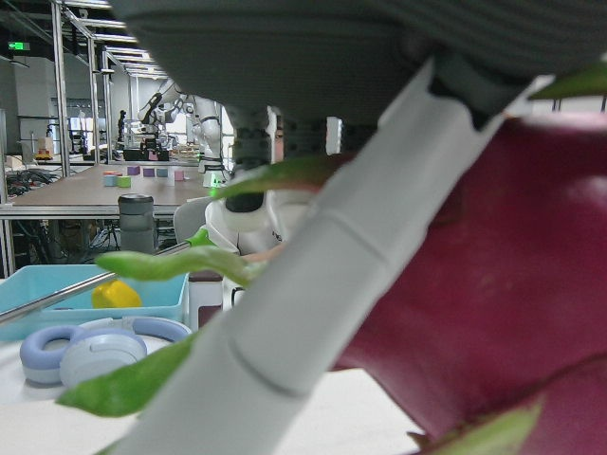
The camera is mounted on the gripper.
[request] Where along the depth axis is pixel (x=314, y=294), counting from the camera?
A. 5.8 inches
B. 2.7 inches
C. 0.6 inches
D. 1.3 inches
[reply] B
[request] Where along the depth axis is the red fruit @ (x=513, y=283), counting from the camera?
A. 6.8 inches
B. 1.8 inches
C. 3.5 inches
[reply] C
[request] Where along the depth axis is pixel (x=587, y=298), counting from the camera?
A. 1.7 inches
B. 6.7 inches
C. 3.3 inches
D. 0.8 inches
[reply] C
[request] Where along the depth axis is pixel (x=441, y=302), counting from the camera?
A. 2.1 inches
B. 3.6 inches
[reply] B
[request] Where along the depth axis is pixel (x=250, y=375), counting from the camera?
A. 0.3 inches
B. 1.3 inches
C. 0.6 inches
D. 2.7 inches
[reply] D
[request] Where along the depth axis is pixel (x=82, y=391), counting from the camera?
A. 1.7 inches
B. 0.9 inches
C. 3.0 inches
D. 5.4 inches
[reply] D
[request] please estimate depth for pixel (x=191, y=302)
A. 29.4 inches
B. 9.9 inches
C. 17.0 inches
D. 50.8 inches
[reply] A
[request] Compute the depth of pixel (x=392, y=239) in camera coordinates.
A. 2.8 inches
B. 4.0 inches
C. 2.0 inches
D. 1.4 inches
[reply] A
